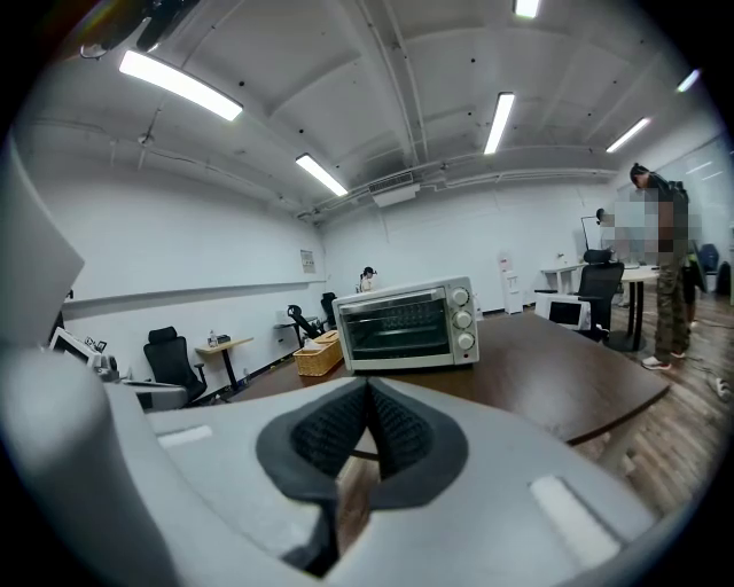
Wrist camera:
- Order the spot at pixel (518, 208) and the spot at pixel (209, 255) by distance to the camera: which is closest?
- Between the spot at pixel (518, 208) and the spot at pixel (209, 255), the one more in the foreground is the spot at pixel (209, 255).
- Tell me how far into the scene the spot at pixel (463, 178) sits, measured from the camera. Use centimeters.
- The camera sees the spot at pixel (463, 178) at a depth of 279 cm.
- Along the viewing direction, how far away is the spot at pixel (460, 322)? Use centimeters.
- In this image, the depth of the spot at pixel (460, 322) is roughly 42 cm.
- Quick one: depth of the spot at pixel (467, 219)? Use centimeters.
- Seen from the camera, the spot at pixel (467, 219) lies at a depth of 330 cm.
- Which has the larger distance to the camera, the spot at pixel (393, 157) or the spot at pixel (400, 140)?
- Of the spot at pixel (393, 157) and the spot at pixel (400, 140), the camera is farther from the spot at pixel (393, 157).
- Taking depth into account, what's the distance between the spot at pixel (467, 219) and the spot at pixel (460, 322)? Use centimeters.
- The Euclidean distance from the spot at pixel (467, 219) to the spot at pixel (460, 322) measures 384 cm.
